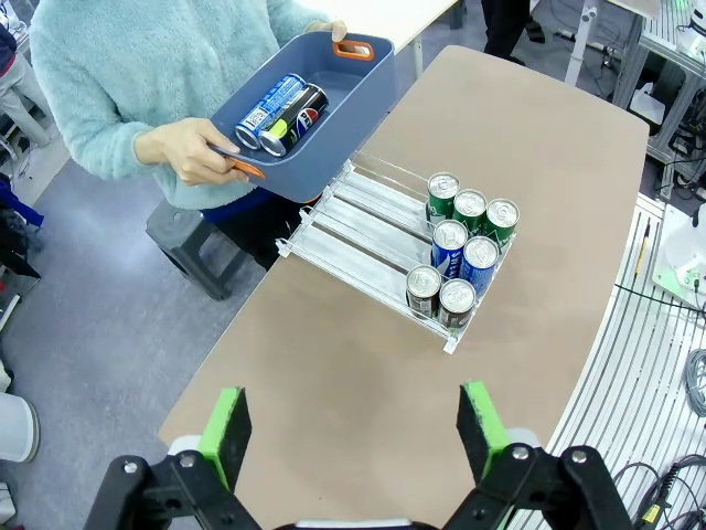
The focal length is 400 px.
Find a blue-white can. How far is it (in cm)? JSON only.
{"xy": [449, 232], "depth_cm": 57.5}
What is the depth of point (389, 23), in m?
1.062
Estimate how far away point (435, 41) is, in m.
2.317
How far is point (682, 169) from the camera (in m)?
1.515
